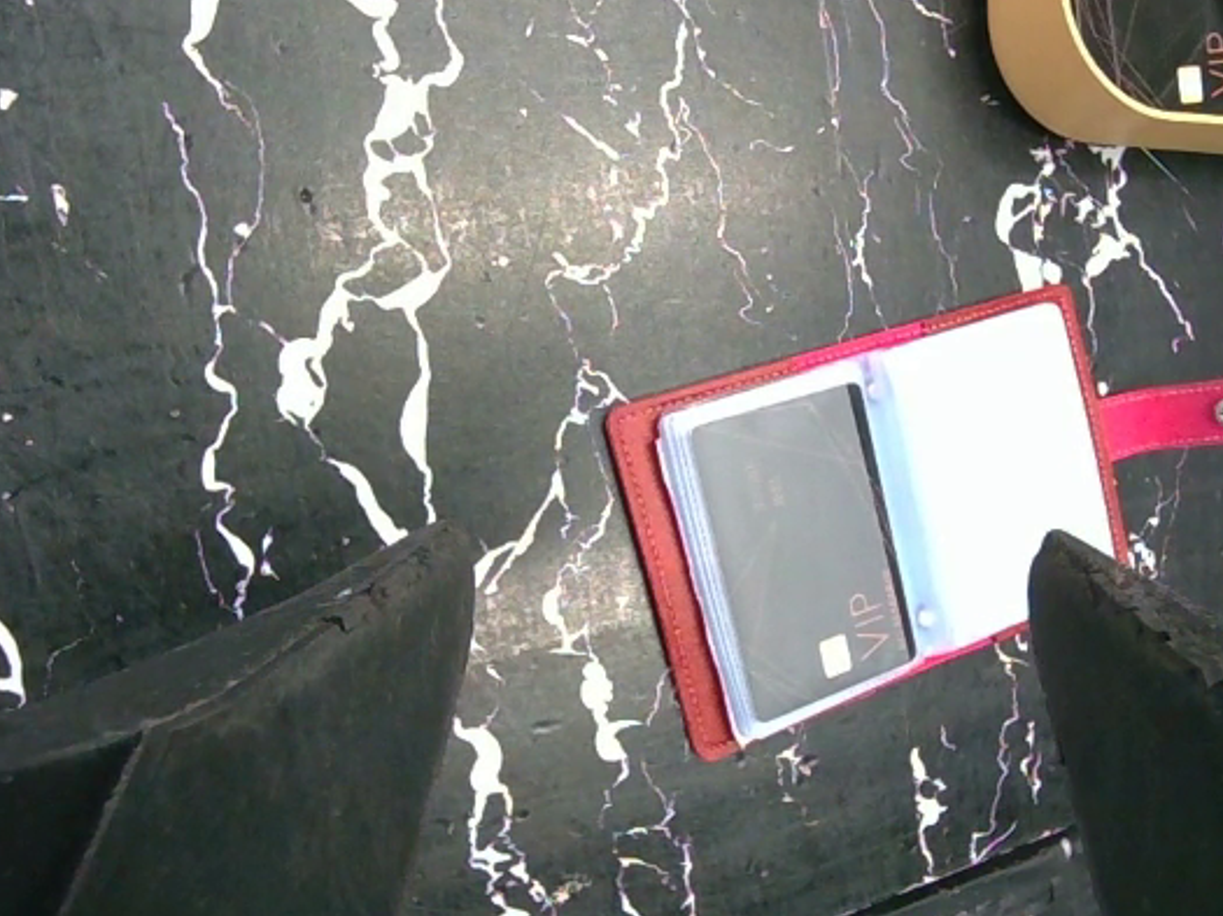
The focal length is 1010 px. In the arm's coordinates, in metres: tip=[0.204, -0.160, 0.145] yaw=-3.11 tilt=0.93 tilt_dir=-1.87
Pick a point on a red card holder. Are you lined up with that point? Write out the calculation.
Red card holder: pixel (641, 530)
Where the gripper would land if lowered straight down: (561, 482)
Offset right in the picture ~ 0.020 m
Offset up in the picture ~ -0.014 m
Picture right, in the arm's axes = (cos(yaw), sin(yaw)) = (cos(-3.11), sin(-3.11)) = (-1.000, -0.032)
Picture up, in the arm's axes = (-sin(yaw), cos(yaw)) = (0.032, -1.000)
Move = offset right * picture right + offset up * picture up = 0.020 * (-1.000, -0.032) + (-0.014) * (0.032, -1.000) = (-0.020, 0.013) m
Goal = tip + move = (0.204, -0.160) + (-0.020, 0.013) = (0.184, -0.147) m
Distance to move = sqrt((-0.020)**2 + 0.013**2) = 0.024 m
Lined up (within 0.02 m)? 0.024 >= 0.02, so no
